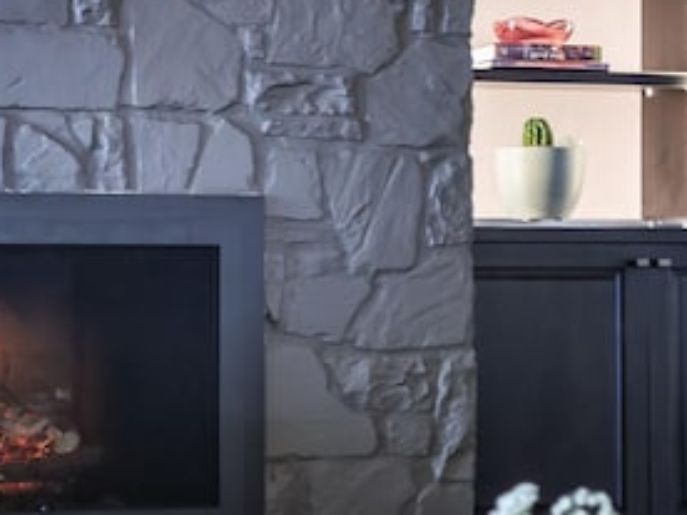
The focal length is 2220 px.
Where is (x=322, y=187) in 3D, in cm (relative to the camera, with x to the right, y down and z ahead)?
(-4, -13, 409)

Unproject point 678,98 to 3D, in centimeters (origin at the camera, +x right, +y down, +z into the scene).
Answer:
(79, -37, 526)

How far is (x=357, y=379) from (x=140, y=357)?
15.9 inches

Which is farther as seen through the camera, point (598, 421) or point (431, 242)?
point (598, 421)

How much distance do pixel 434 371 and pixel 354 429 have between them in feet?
0.62

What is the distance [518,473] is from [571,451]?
13 cm

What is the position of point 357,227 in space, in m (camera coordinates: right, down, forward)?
(0.03, -0.06, 4.12)

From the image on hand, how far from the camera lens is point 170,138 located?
13.1ft

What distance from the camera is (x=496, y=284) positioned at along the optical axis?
482 cm

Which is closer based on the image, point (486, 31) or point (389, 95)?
point (389, 95)

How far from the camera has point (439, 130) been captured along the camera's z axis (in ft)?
13.7

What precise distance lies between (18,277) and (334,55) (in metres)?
0.71

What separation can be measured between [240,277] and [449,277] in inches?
16.0

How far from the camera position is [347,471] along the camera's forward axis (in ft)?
13.5

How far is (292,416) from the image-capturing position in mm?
4088

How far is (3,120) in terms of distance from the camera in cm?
390

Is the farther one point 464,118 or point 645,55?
point 645,55

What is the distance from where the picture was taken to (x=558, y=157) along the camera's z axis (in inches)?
195

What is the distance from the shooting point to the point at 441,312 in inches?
164

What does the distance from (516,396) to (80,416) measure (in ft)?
3.83

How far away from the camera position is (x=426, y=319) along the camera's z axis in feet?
13.7
